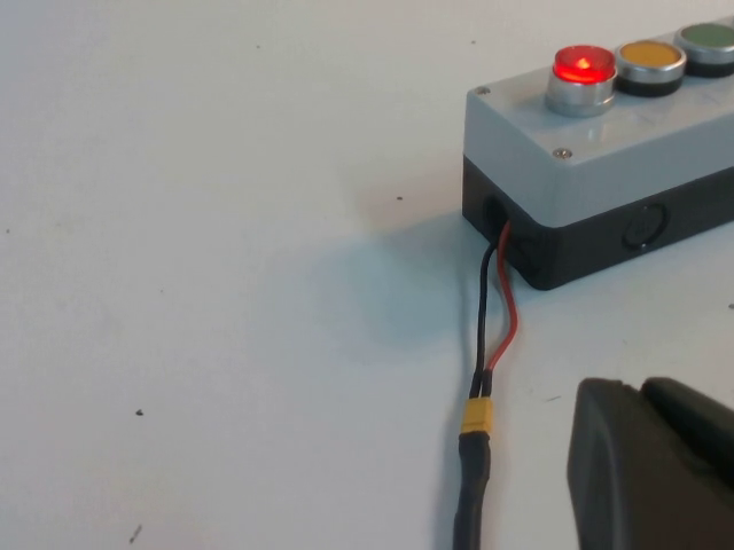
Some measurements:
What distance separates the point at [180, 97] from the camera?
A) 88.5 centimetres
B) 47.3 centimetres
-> B
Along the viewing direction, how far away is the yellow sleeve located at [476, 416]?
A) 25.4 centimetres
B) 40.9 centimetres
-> A
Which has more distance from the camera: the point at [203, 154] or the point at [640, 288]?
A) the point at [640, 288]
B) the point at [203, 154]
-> B
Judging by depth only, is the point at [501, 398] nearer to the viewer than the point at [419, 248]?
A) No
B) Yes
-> B
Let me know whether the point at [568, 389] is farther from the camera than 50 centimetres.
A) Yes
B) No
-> B
